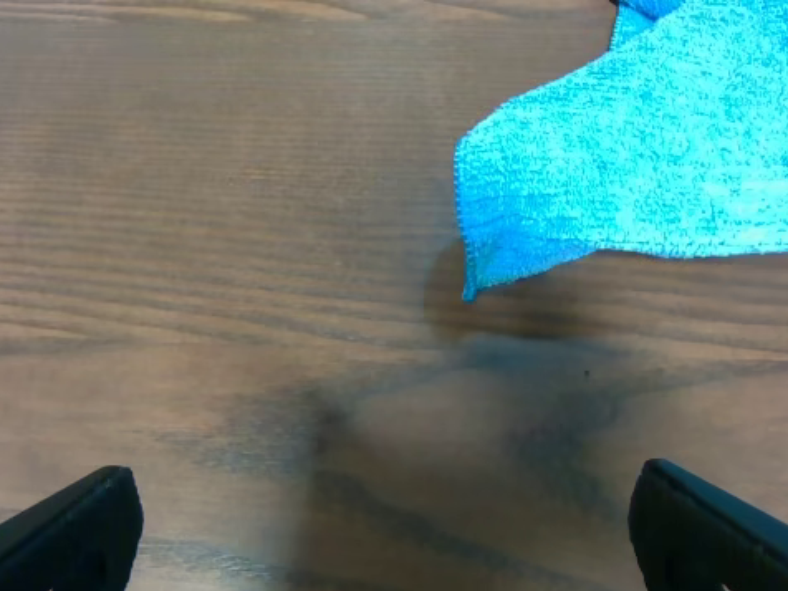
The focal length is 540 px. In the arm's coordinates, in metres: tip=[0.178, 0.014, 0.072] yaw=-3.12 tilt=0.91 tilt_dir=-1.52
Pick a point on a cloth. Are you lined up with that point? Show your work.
Cloth: at (707, 148)
Spot straight below the gripper: (381, 522)
Offset right in the picture ≈ 0.136 m
Offset up in the picture ≈ 0.143 m
Picture right, in the arm's axes = (cos(yaw), sin(yaw)) = (cos(-3.12), sin(-3.12)) = (-1.000, -0.022)
Picture up, in the arm's axes = (-sin(yaw), cos(yaw)) = (0.022, -1.000)
Move = offset right · picture right + offset up · picture up = 0.136 · (-1.000, -0.022) + 0.143 · (0.022, -1.000) = (-0.133, -0.146) m
New position = tip + move = (0.178, 0.014) + (-0.133, -0.146) = (0.045, -0.132) m
Distance to move = √((-0.133)² + (-0.146)²) = 0.197 m
Lined up (within 0.02 m)? 0.197 ≥ 0.02, so no
